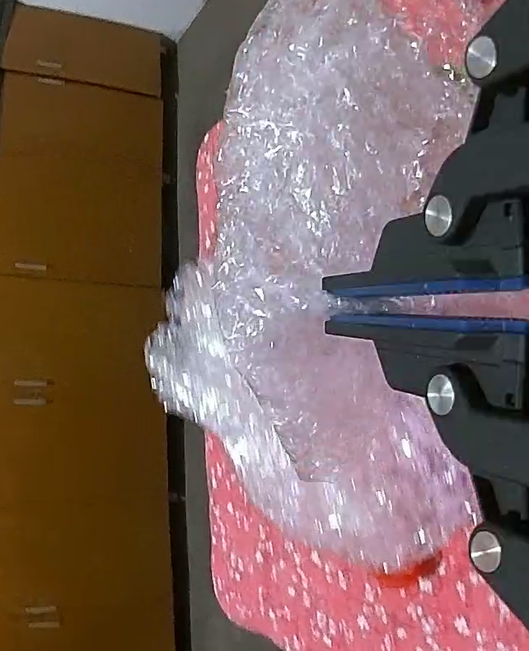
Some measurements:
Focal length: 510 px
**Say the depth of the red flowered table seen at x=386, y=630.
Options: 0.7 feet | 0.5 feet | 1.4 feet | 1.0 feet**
1.0 feet

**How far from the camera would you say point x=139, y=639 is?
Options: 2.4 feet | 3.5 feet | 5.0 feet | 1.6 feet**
5.0 feet

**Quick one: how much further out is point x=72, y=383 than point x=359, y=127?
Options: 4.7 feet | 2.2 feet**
4.7 feet

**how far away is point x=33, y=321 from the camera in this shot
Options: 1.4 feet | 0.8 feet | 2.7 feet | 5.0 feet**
5.0 feet

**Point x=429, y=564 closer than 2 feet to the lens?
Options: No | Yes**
Yes

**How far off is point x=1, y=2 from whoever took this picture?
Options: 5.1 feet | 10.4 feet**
5.1 feet

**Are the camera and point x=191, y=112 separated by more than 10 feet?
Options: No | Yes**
No

